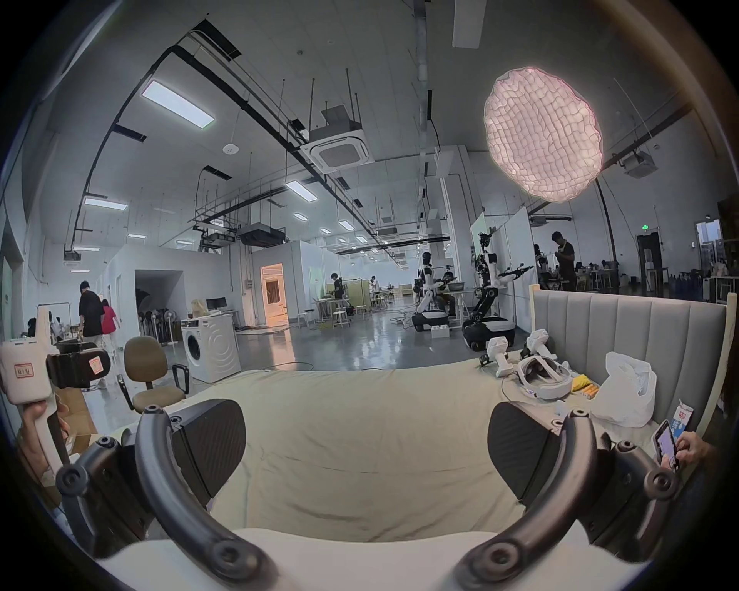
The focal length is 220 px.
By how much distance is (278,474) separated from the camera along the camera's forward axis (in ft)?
1.432

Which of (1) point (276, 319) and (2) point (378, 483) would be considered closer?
(2) point (378, 483)

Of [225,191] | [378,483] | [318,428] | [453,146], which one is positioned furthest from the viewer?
[225,191]

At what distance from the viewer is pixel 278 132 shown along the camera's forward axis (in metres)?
2.662

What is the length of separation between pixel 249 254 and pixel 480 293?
7.836 m

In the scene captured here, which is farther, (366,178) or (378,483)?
(366,178)

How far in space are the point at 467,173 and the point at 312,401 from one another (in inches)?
280.77

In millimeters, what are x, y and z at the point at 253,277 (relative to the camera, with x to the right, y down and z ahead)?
(-4391, -706, 7534)

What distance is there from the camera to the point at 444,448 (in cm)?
50.9

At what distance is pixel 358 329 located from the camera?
17.672 ft

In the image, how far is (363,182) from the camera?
290.52 inches

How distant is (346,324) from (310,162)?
4323 millimetres

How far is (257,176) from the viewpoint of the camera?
228.97 inches

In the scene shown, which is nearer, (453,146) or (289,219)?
(453,146)

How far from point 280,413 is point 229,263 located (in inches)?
326.69

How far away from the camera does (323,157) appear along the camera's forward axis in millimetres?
3166

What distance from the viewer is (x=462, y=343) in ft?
10.085

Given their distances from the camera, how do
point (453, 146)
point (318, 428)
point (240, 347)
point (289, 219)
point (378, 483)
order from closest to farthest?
1. point (378, 483)
2. point (318, 428)
3. point (240, 347)
4. point (453, 146)
5. point (289, 219)

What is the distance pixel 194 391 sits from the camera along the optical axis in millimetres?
1945

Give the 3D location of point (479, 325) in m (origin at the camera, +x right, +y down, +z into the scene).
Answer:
(1.398, 0.377, 2.559)

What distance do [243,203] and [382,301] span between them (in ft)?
17.721

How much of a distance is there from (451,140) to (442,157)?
247.5cm

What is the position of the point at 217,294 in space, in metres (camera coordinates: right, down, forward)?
(-5.532, -0.034, 6.702)
